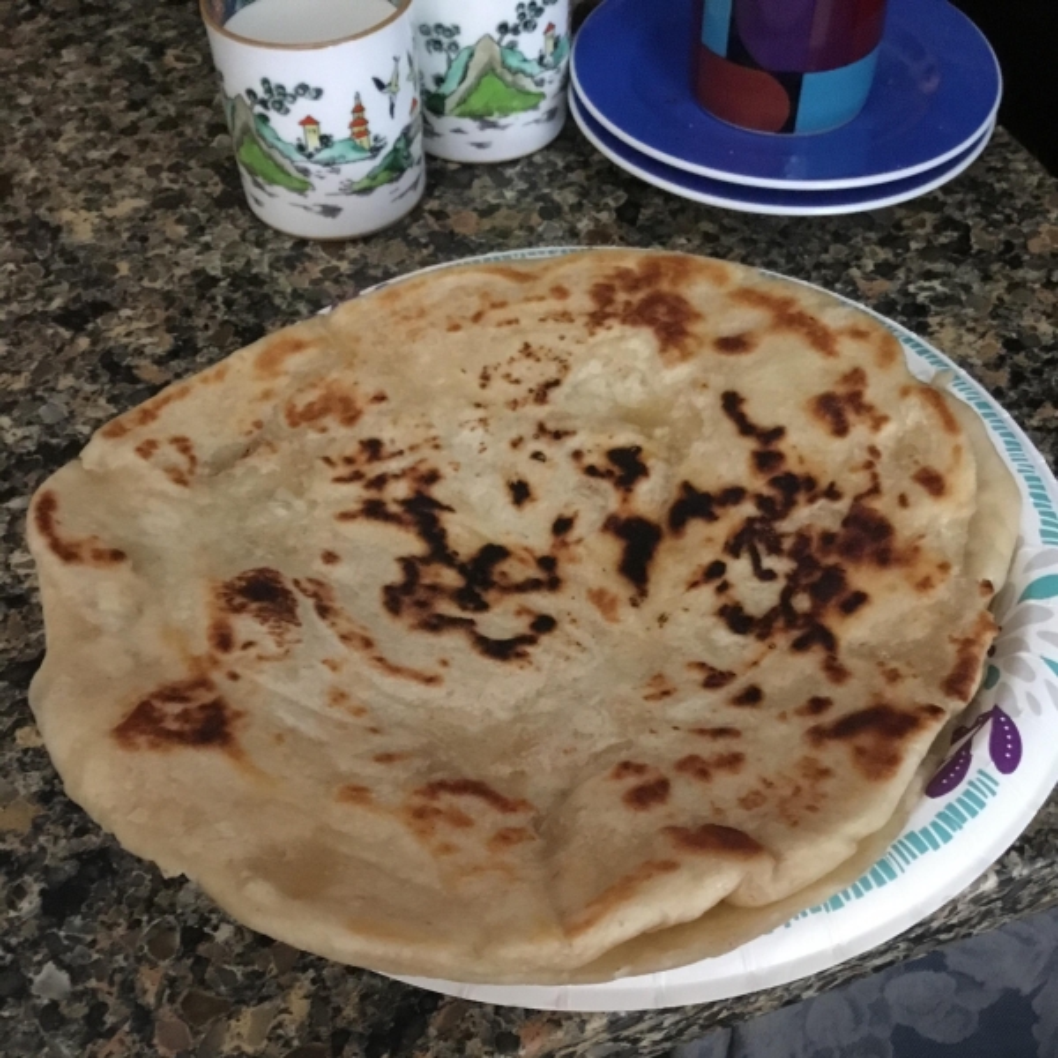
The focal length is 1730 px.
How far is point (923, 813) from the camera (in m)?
0.402
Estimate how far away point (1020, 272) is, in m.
0.562
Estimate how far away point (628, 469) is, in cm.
46.3
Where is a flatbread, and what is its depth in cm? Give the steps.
Position in the image: (517, 610)
Edge pixels: (37, 688), (1011, 533)
Size in pixels = √((1011 − 37)² + (688 − 533)²) = 986 px
True size ≈ 24.5 cm
Depth = focal length × true size ÷ size in pixels = 1730 × 24.5 ÷ 986 = 43.0 cm
